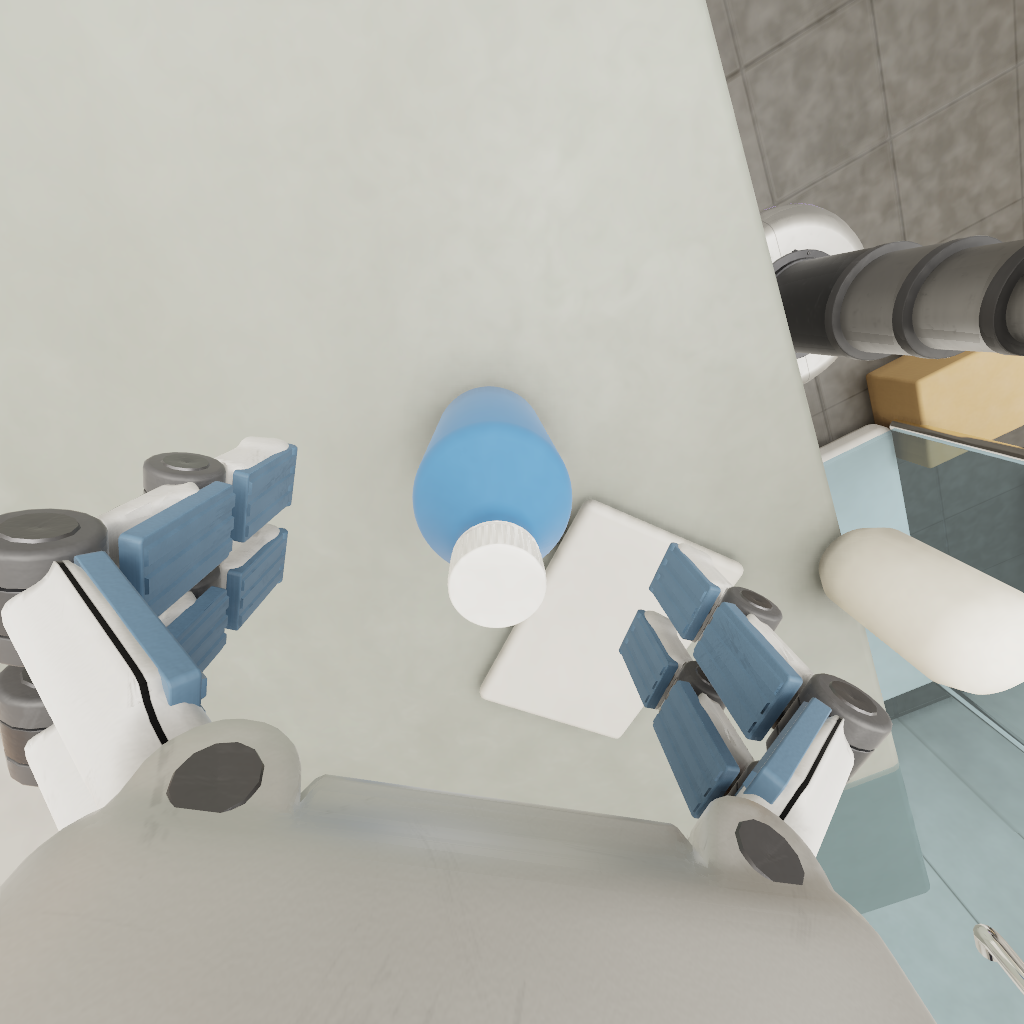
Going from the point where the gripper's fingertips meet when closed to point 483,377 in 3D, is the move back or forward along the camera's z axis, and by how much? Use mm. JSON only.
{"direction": "forward", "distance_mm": 254}

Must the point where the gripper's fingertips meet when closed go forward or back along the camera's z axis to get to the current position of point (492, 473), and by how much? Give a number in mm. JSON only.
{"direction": "forward", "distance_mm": 83}

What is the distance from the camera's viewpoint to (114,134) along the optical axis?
0.32 metres

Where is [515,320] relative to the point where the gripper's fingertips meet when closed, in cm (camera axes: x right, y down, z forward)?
(1.4, -18.2, 23.7)

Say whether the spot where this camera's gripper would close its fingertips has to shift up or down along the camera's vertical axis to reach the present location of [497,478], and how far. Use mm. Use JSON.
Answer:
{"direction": "up", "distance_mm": 33}

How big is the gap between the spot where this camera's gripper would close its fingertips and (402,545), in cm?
33.3

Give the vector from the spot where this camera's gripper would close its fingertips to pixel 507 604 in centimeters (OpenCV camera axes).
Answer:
(0.9, 2.4, 4.2)

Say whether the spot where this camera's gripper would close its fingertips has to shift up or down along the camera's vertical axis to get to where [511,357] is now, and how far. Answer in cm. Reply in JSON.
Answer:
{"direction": "up", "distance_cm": 15.4}

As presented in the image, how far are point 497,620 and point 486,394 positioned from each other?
214 millimetres

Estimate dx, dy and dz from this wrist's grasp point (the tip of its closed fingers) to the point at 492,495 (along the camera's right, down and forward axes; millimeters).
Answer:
(1, -24, 75)

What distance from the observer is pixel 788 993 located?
39 millimetres

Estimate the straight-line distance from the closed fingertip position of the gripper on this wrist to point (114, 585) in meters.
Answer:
0.10

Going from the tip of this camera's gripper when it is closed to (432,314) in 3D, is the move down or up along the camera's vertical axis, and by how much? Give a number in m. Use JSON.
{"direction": "up", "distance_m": 0.185}

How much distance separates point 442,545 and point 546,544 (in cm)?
5.9

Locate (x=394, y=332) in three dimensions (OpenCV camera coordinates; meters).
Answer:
(-0.102, -0.155, 0.383)

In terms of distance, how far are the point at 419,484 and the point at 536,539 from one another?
3.02 inches

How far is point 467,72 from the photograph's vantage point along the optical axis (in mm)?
318

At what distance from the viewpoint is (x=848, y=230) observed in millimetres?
825

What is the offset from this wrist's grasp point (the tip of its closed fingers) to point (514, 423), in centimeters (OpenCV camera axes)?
(1.3, -6.8, 11.3)

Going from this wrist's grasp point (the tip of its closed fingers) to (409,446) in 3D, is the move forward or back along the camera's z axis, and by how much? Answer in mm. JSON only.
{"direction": "forward", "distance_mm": 275}
